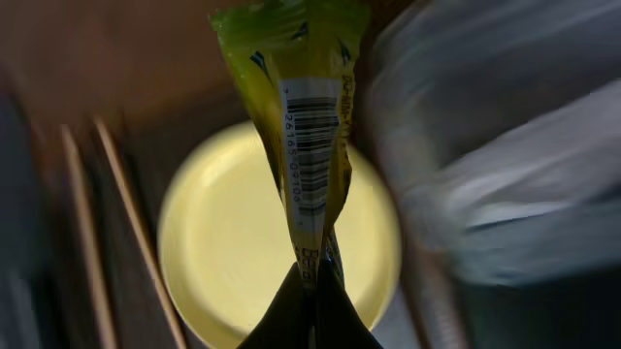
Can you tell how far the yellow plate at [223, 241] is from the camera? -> Its depth is about 26.3 cm.
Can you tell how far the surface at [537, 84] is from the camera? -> Its depth is about 21.5 cm.
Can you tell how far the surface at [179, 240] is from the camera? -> Its depth is about 26.3 cm.
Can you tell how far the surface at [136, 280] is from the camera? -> Its depth is about 28.0 cm.
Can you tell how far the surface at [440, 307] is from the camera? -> Its depth is about 23.3 cm.
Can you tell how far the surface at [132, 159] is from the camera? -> Its depth is about 28.2 cm.
